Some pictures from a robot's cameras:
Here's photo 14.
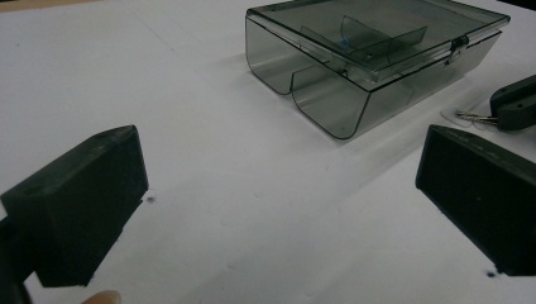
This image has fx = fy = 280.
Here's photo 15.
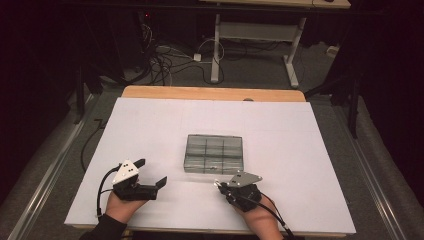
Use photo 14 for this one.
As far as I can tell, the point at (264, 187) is 15.7 centimetres from the camera.
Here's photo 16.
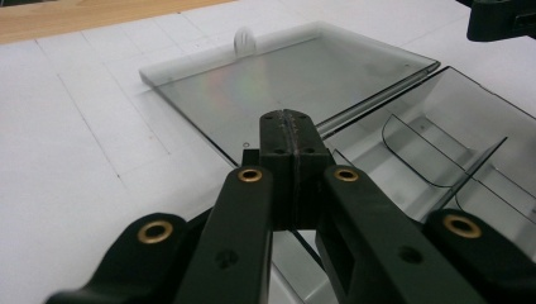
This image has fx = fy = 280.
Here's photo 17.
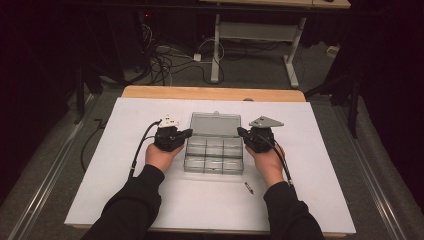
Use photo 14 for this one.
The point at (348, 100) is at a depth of 16.4 centimetres.
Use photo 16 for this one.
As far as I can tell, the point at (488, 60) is 32.2 centimetres from the camera.
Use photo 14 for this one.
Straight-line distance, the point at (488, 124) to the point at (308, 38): 16.3 centimetres.
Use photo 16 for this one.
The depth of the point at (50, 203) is 13.7 centimetres.
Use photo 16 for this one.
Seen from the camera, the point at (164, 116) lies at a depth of 18.5 centimetres.
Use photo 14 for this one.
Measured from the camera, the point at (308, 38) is 17.6 centimetres away.
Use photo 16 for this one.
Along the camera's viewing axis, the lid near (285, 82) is 22.8 centimetres out.
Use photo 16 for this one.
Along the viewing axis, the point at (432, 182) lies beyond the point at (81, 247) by 5.9 centimetres.
